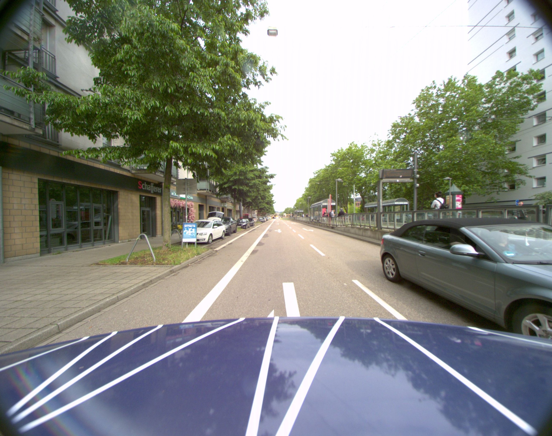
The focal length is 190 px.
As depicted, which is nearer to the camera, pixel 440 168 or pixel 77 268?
pixel 77 268

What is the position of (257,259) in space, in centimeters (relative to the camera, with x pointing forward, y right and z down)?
(792, -80, 160)

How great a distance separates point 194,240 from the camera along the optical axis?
912 cm

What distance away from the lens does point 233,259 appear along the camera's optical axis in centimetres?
797

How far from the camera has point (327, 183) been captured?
185 ft

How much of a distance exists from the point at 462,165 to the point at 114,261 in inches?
1542

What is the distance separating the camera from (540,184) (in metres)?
25.8

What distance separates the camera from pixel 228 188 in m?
23.9

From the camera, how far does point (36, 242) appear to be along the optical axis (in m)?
7.20

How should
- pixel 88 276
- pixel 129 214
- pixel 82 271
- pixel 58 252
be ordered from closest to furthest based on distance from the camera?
pixel 88 276
pixel 82 271
pixel 58 252
pixel 129 214

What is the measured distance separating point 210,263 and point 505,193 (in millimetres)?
43394

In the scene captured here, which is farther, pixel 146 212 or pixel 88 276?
pixel 146 212

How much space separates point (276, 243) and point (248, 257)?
4360 mm

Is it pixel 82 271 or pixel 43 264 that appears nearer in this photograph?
pixel 82 271

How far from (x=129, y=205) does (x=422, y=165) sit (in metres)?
39.1

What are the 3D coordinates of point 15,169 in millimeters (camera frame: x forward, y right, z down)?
(6490, -8765, -1708)

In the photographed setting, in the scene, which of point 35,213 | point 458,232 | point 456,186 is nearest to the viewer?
point 458,232

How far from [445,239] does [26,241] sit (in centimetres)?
1242

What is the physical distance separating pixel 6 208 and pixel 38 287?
4205 mm

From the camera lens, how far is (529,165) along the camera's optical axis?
26.4 meters

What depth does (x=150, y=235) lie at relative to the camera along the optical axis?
14.8 metres

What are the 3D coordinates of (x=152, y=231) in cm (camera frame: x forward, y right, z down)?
(1436, -921, 83)

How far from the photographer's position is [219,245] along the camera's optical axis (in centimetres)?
1213
